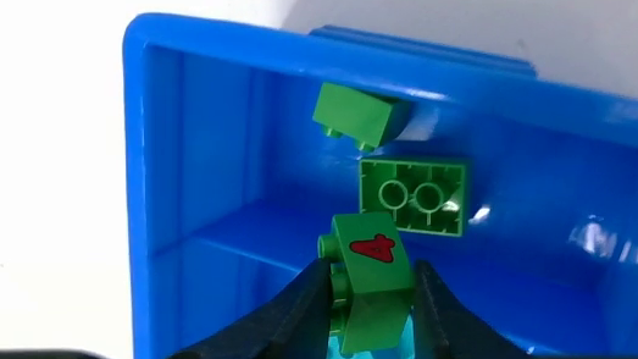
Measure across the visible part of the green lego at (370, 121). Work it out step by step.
Real span ≈ 3.9 cm
Opposite edges: (315, 109), (401, 129)
Span in pixels = √((401 − 315)² + (129 − 109)²) = 88 px
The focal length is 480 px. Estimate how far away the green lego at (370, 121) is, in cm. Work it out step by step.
Depth = focal length × real span / span in pixels = 480 × 3.9 / 88 = 21.3 cm
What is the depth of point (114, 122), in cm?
28.4
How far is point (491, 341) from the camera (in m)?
0.085
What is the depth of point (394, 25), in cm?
21.7
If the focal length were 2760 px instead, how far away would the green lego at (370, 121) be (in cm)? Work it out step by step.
Depth = focal length × real span / span in pixels = 2760 × 3.9 / 88 = 122.3 cm
